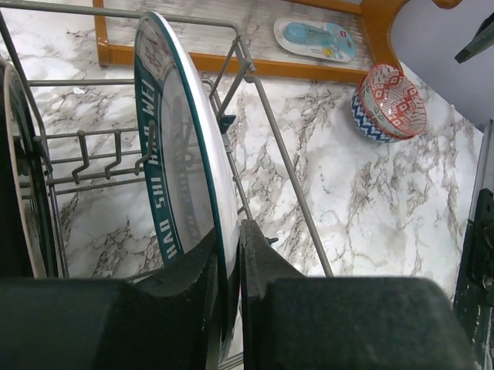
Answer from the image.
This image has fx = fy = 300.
Q1. As seen in the picture, which way should the gripper move horizontally to make room between itself and the plate at [187, 173]?
A1. Right.

Q2. Measured from the camera's view, what's the offset of the plate at [187, 173] from the dish rack at [239, 48] in left/right, up/down and forward/back? No need to be exact.
A2. Left: 34mm, down: 98mm, back: 27mm.

